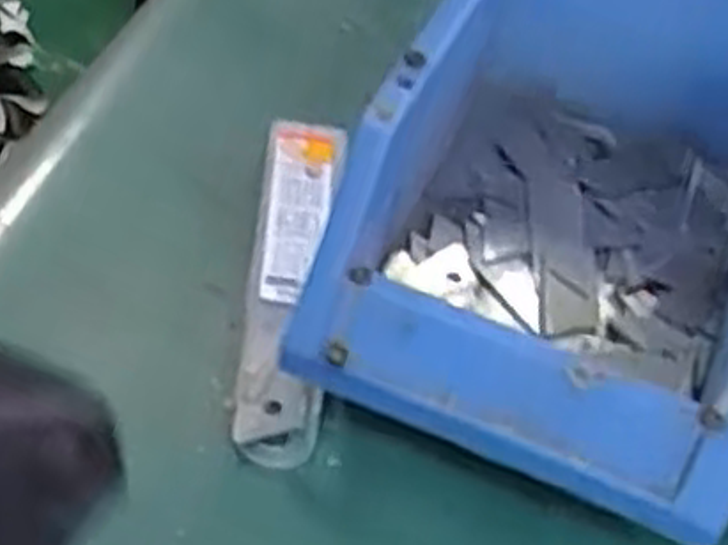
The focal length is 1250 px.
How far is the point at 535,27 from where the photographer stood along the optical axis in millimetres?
417

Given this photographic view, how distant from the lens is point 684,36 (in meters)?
0.41

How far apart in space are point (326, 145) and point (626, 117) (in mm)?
106

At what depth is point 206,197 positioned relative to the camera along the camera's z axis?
0.39 meters

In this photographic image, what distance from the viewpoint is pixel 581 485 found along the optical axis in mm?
310

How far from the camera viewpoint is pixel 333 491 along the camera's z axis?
1.069 ft

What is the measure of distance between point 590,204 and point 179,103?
0.14 metres

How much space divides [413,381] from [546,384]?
33 mm

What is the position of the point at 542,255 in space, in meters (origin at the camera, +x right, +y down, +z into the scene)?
(0.054, -0.005, 0.387)

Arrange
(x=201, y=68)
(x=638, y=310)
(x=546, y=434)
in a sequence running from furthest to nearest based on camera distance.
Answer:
(x=201, y=68) → (x=638, y=310) → (x=546, y=434)

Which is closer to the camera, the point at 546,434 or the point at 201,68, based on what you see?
the point at 546,434

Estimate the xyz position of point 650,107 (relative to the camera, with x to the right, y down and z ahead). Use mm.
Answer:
(96, -55, 425)

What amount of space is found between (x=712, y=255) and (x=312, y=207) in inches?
4.91

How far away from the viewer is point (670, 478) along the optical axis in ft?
1.00

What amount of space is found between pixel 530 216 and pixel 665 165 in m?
0.06

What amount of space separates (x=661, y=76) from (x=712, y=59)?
0.02 m

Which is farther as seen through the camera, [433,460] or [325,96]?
[325,96]

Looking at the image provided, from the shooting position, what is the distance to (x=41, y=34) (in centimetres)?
154.2

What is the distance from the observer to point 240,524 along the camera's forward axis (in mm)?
317

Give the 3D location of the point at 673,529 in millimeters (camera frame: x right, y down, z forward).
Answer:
(74, 62, 303)

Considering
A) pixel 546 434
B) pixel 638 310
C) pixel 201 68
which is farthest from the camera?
pixel 201 68

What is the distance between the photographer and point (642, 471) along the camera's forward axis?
0.31 metres

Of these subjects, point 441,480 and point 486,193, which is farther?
point 486,193
